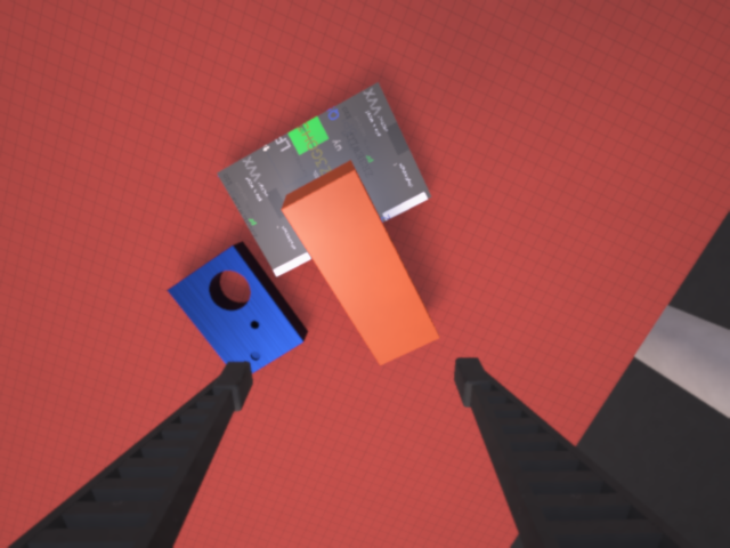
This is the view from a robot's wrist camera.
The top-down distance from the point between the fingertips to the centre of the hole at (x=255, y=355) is 105mm.
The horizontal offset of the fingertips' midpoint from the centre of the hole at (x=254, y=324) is 91mm.
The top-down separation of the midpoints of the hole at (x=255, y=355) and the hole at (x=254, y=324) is 26mm.
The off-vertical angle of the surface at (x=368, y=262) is 76 degrees.
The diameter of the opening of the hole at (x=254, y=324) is 7mm.
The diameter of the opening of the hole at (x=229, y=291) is 32mm.
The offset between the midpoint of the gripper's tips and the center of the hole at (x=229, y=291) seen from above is 100mm.
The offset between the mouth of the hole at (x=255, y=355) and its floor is 3mm.
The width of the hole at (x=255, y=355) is 8mm.
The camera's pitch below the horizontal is 77 degrees.
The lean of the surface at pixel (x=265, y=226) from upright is 90 degrees.
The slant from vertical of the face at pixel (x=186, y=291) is 90 degrees.
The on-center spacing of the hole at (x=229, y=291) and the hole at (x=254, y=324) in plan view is 32mm.
